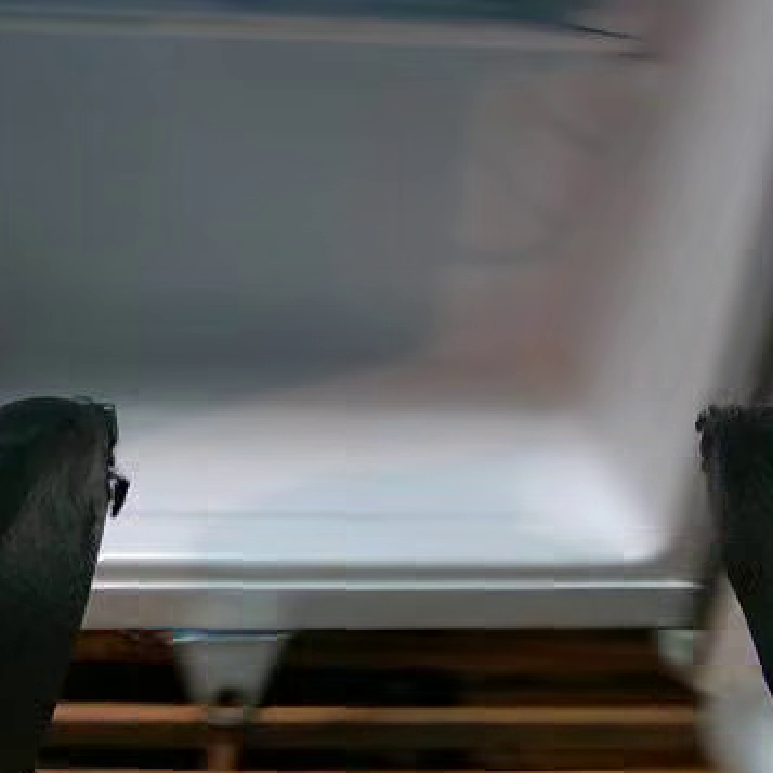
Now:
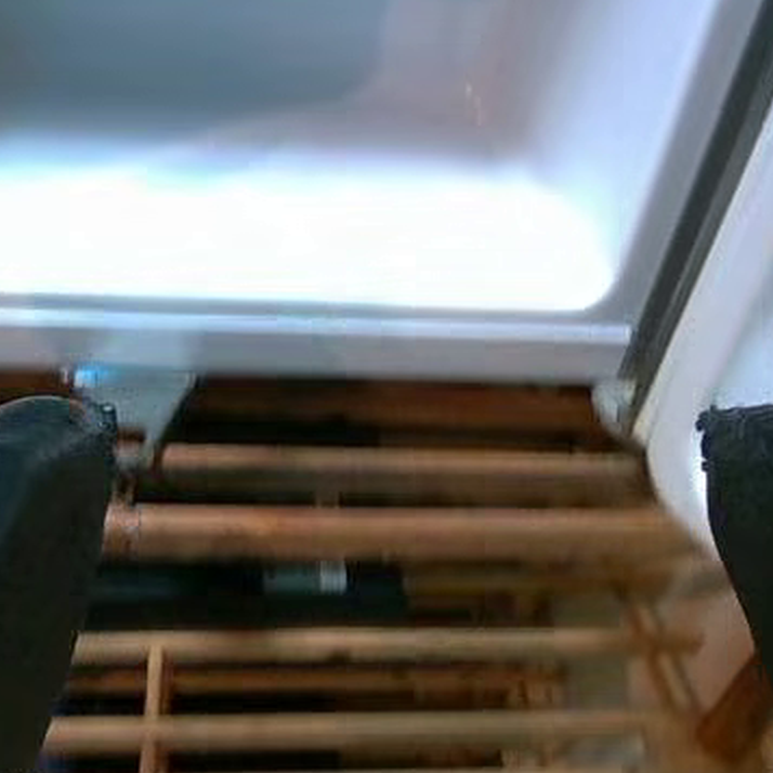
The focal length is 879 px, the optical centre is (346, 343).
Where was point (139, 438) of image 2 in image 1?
[239, 697]
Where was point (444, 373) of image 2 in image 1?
[515, 623]
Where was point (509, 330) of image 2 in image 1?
[573, 582]
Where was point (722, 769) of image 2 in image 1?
out of view
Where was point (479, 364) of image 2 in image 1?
[547, 615]
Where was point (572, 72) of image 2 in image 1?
[612, 338]
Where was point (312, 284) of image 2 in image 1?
[390, 544]
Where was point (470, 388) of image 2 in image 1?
[540, 636]
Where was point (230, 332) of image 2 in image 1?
[317, 592]
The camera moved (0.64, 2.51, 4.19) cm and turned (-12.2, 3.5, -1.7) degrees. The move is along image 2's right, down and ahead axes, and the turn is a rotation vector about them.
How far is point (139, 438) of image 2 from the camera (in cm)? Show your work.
Match in image 1: (239, 697)
Lens distortion: small
Without the rotation = (239, 697) rotated by (12.2, -3.5, 1.7) degrees = (185, 492)
Disparity in y = 492 − 438 = 54 px
Pixels from centre = 492 − 343 = 149 px
Depth = (focal length × move down − pixels from centre × move ahead) / disparity = (879 × 2.51 − 149 × 4.19) / 54 = (2206.29 − 624.31) / 54 = 1581.98 / 54 = 29.3 cm
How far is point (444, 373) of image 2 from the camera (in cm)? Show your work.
Match in image 1: (515, 623)
Lens distortion: small
Without the rotation = (515, 623) rotated by (12.2, -3.5, 1.7) degrees = (448, 429)
Disparity in y = 429 − 373 = 56 px
Pixels from centre = 429 − 343 = 86 px
Depth = (focal length × move down − pixels from centre × move ahead) / disparity = (879 × 2.51 − 86 × 4.19) / 56 = (2206.29 − 360.34) / 56 = 1845.95 / 56 = 33.0 cm
